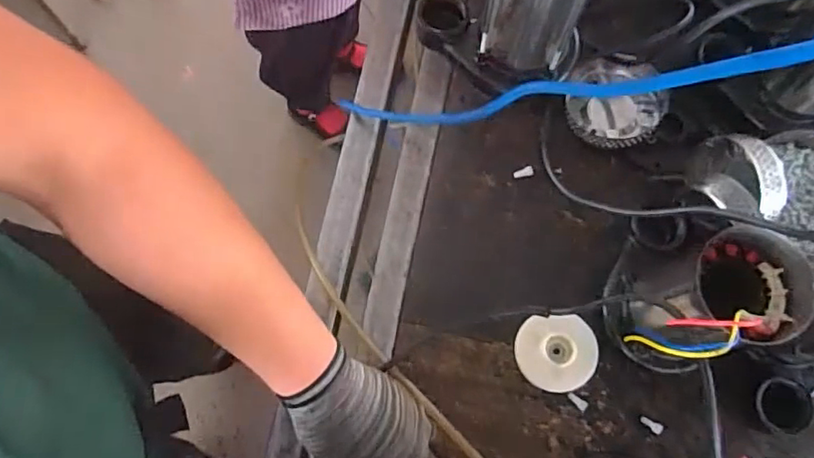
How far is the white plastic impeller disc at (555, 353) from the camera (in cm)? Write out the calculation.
Edge pixels: (513, 353), (598, 353)
True size ~ 8.7 cm
Size in the image = 598 - 513 = 85 px
Focal length ~ 580 px
Distance from the camera = focal length * true size / size in the image = 580 * 8.7 / 85 = 59.4 cm
